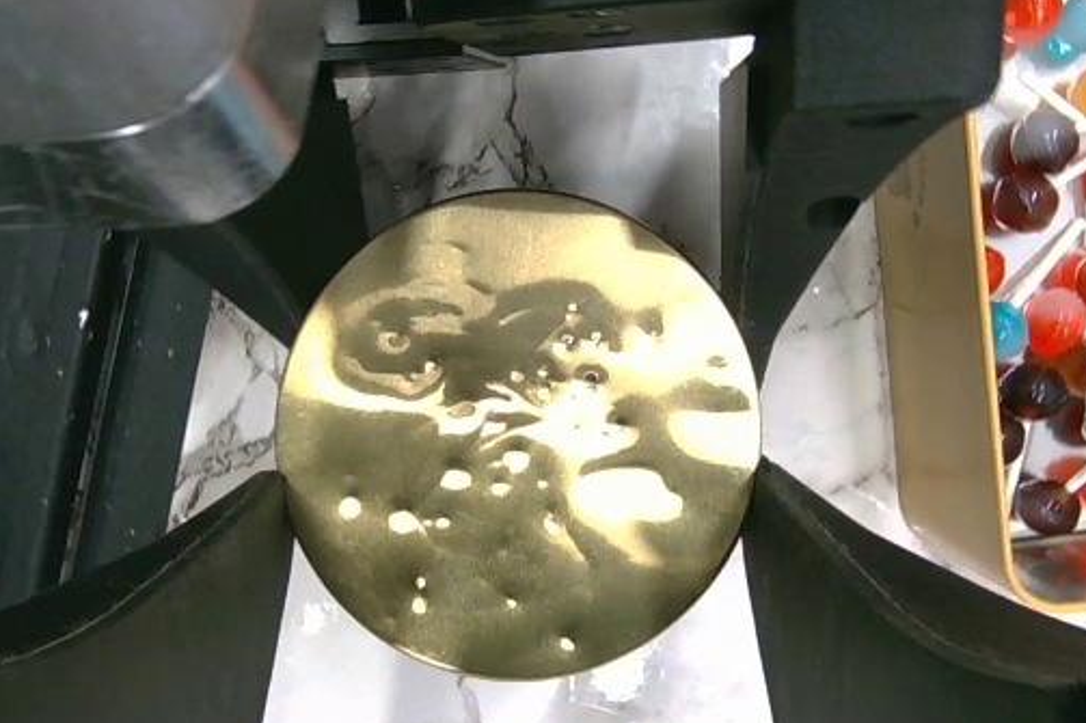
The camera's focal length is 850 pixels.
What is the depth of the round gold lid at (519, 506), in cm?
14.0
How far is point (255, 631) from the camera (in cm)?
12.3
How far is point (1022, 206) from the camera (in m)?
0.194
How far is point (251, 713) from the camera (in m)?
0.121
